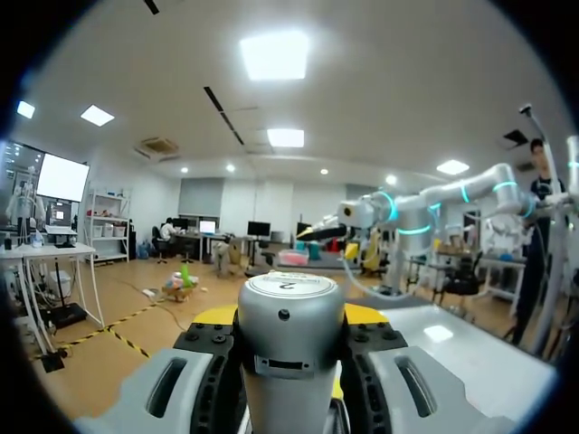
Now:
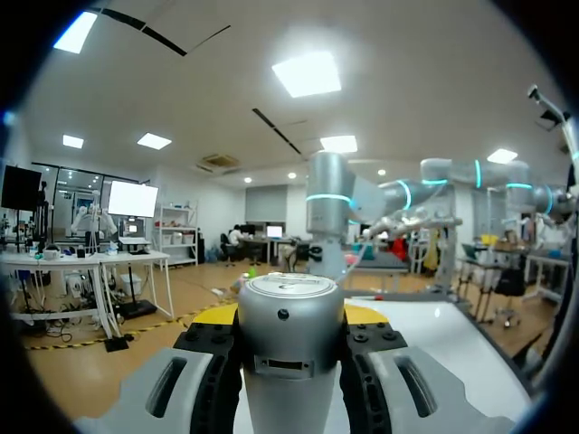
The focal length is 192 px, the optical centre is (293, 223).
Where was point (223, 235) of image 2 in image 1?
[154, 228]
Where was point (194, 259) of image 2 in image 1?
[126, 255]
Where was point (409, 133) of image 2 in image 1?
[362, 134]
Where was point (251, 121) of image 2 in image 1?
[201, 103]
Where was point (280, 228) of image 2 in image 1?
[213, 223]
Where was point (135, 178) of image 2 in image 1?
[73, 158]
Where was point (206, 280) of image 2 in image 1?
[137, 279]
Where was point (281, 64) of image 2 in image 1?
[251, 39]
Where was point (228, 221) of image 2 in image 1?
[161, 214]
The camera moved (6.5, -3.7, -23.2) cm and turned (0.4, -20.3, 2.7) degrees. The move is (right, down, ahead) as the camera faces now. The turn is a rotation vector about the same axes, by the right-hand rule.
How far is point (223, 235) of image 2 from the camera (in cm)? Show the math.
In image 1: (154, 228)
Lens distortion: too large to triangulate
Estimated depth ~ 560.8 cm
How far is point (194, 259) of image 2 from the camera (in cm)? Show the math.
In image 1: (126, 255)
Lens distortion: too large to triangulate
Estimated depth ~ 453.2 cm
